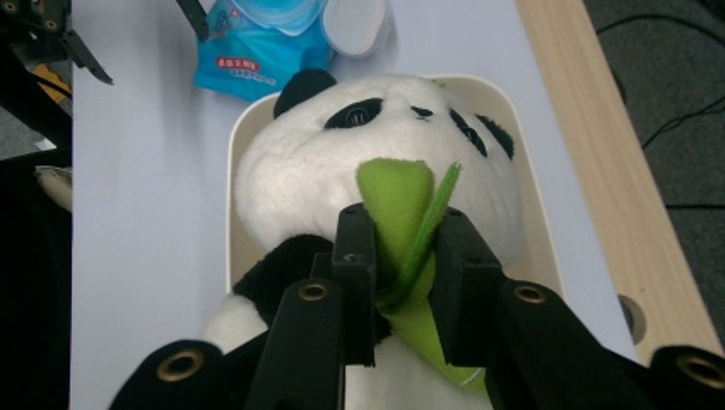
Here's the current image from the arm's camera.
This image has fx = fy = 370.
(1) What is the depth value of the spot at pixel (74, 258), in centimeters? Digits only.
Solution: 35.7
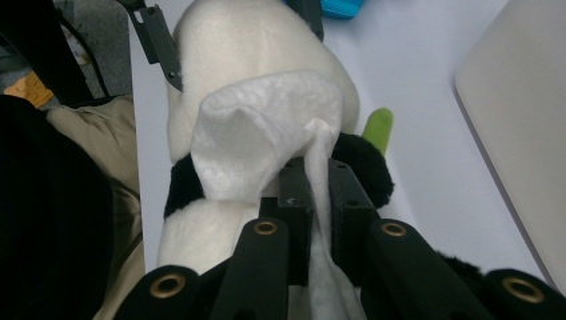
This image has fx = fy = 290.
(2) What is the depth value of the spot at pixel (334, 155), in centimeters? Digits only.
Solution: 12.7
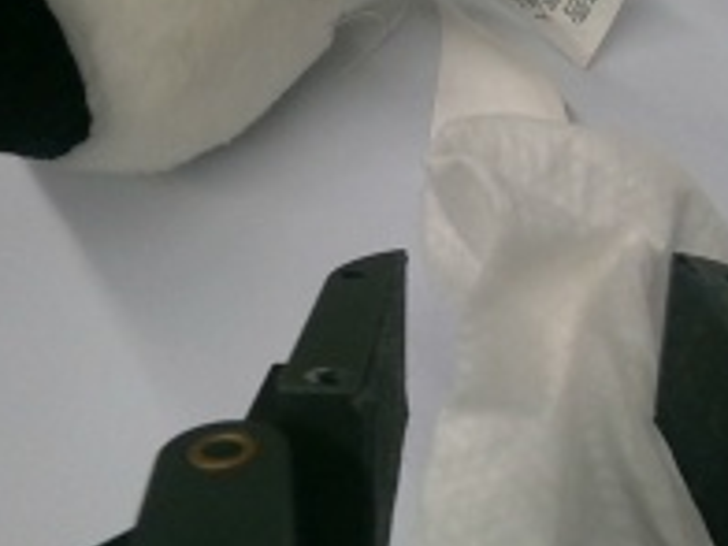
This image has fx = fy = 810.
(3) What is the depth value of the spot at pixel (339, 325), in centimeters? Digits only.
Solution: 8.8
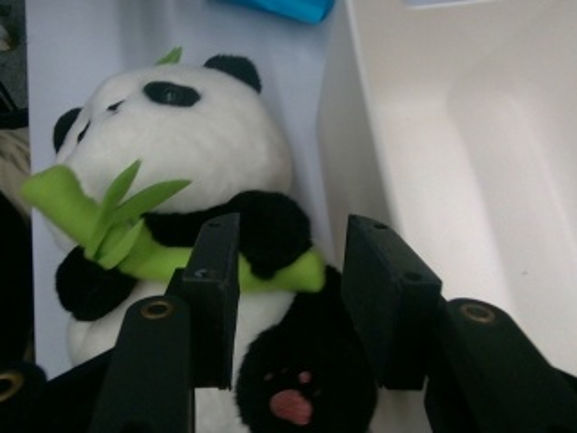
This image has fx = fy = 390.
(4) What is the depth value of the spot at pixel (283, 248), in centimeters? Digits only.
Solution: 15.4
